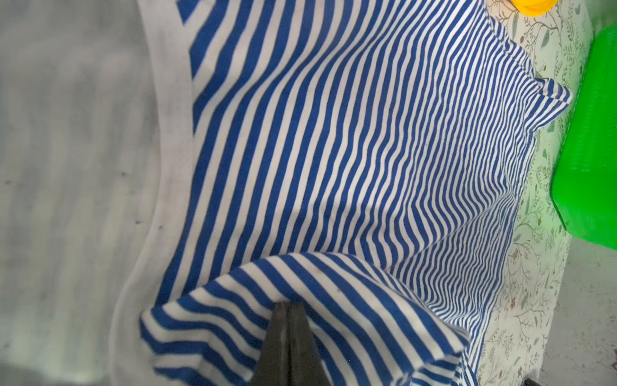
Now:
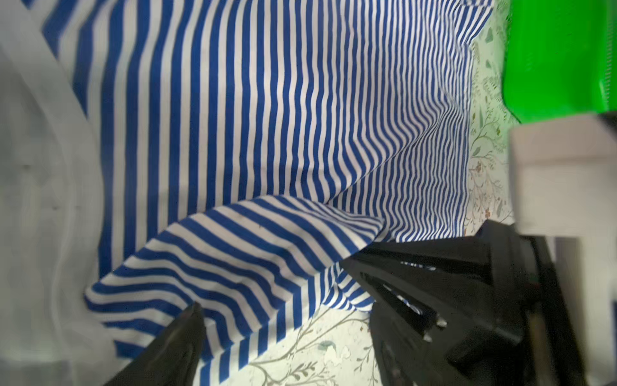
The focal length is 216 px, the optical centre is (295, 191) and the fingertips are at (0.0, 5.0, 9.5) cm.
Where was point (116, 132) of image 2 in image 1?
[213, 156]
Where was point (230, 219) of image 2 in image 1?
[307, 272]
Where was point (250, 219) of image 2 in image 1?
[328, 277]
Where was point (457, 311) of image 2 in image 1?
out of view
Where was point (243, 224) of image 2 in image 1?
[320, 281]
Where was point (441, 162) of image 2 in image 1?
[485, 243]
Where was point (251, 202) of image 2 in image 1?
[326, 256]
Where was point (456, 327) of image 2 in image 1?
out of view
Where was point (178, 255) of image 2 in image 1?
[245, 299]
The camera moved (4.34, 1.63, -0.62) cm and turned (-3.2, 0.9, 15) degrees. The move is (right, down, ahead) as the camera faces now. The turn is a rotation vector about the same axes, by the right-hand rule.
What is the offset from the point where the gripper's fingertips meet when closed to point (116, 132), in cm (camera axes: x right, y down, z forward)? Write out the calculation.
Match in image 1: (213, 156)
Lens distortion: small
Corrected for the turn = (213, 156) rotated by (3.2, -0.9, -15) degrees = (201, 167)
Disparity in x = 201 - 116 = 85 px
Pixels from centre = 201 - 295 = -94 px
Depth = (focal length * move right - pixels from centre * move ahead) / disparity = (216 * 4.34 - (-94) * (-0.62)) / 85 = (937.44 - 58.28) / 85 = 879.16 / 85 = 10.3 cm
Right of the camera ≈ -8.6 cm
Down from the camera ≈ -2.6 cm
Offset = (right, down, depth) - fingertips = (-8.6, -2.6, 10.3) - (0.0, 5.0, 9.5) = (-8.6, -7.6, 0.8) cm
Between the fingers? no
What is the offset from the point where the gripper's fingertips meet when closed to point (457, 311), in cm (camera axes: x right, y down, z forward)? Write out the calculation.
Match in image 1: out of view, so can't triangulate
Estimated depth ≈ 10.1 cm
Right of the camera ≈ 7.6 cm
Down from the camera ≈ 5.3 cm
Offset = (right, down, depth) - fingertips = (7.6, 5.3, 10.1) - (0.0, 5.0, 9.5) = (7.6, 0.3, 0.6) cm
Between the fingers? no
